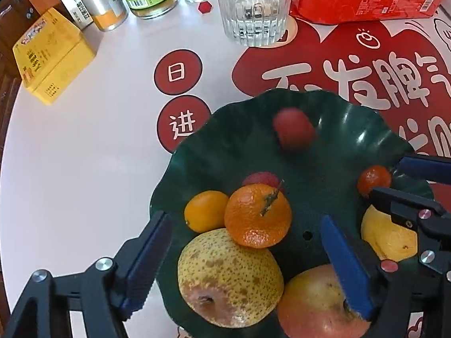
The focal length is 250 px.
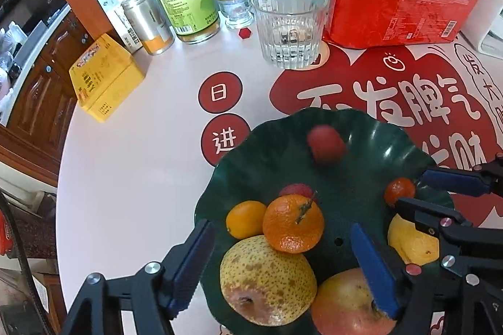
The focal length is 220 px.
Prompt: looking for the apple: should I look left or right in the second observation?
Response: right

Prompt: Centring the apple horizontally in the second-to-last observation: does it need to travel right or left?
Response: left

